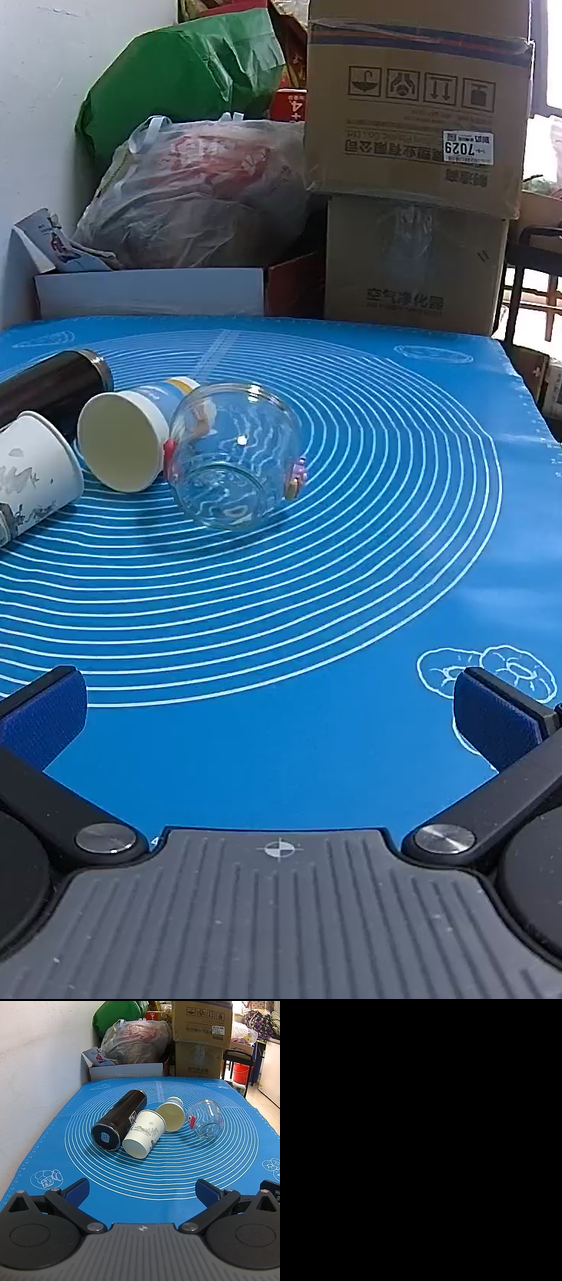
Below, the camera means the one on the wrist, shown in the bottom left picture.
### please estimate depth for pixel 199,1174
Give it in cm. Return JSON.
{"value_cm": 26.7}

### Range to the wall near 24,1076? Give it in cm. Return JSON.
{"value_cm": 32.7}

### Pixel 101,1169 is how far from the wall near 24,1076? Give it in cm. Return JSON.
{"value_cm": 33.4}

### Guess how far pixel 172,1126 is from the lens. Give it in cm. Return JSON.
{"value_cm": 35.9}

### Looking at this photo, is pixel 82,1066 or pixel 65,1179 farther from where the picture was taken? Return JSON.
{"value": "pixel 82,1066"}

